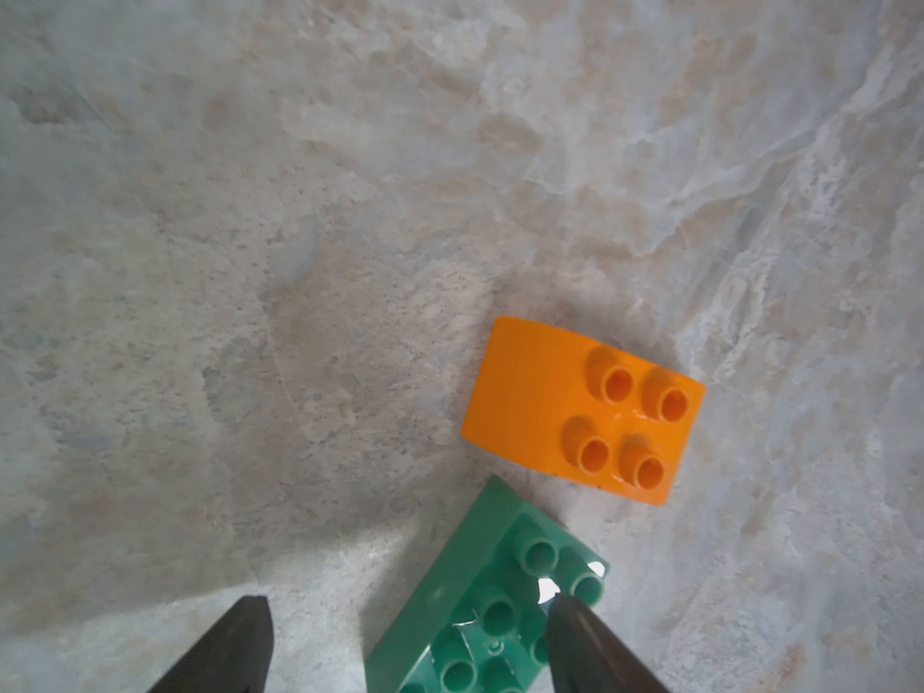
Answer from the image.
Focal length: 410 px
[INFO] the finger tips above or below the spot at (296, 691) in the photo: Above.
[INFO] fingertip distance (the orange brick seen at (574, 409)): 5.8 centimetres.
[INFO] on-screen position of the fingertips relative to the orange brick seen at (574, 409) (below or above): Below.
